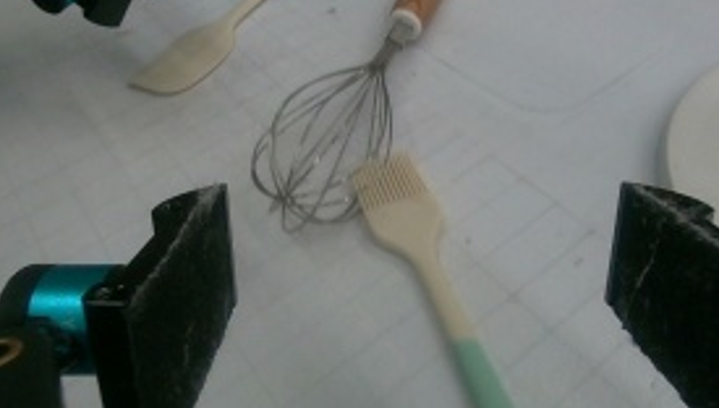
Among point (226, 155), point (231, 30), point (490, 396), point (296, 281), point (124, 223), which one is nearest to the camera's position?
point (490, 396)

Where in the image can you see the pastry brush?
(437, 278)

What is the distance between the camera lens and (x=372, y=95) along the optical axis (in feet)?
1.000

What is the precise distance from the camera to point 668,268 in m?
0.087

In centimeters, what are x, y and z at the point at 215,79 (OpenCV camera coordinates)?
(-8.2, -7.1, 32.6)

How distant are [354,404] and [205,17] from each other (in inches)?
10.84

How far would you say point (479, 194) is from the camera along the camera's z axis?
0.834ft

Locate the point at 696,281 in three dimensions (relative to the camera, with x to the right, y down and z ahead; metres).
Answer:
(0.048, 0.011, 0.080)

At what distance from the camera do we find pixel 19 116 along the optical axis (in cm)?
32.1

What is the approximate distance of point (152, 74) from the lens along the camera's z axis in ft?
1.086

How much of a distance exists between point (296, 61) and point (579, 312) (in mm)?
208

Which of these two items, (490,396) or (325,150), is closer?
(490,396)

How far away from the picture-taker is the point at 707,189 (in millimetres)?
230

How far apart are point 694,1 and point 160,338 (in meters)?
0.369

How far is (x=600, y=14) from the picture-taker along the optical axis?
333 millimetres

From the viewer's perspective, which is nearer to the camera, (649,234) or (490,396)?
(649,234)

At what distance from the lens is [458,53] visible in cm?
32.1

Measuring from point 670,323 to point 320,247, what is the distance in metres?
0.170
